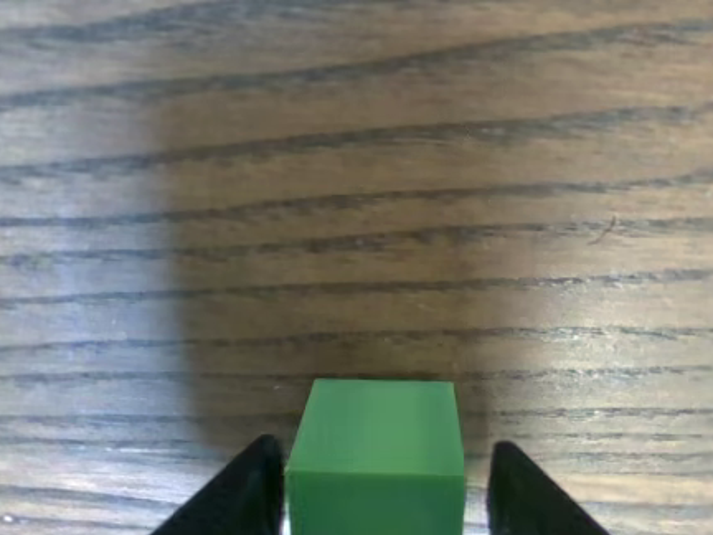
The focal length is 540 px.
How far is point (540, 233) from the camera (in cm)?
9.5
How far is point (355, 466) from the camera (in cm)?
7.9
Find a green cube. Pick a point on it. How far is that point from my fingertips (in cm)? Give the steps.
Where the fingertips would meet: pixel (383, 469), depth ~ 9.9 cm
Green cube: pixel (375, 471), depth ~ 7.8 cm
Forward = object depth - fingertip depth = 7.8 - 9.9 = -2.1 cm
Right of the fingertips ~ -0.1 cm
Down from the fingertips ~ -0.6 cm
Distance = sqrt(forward**2 + right**2 + down**2) = sqrt((-2.1)**2 + (-0.1)**2 + (-0.6)**2) = 2.2 cm
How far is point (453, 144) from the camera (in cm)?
9.0
